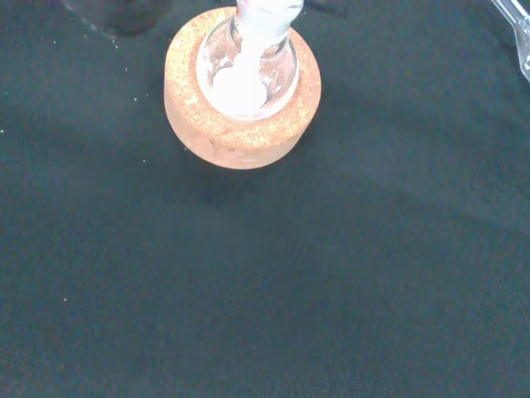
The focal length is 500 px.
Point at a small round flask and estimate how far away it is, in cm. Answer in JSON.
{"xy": [247, 61], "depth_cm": 23.3}
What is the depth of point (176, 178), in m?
0.26
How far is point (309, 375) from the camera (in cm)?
24.4
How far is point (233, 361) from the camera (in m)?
0.24
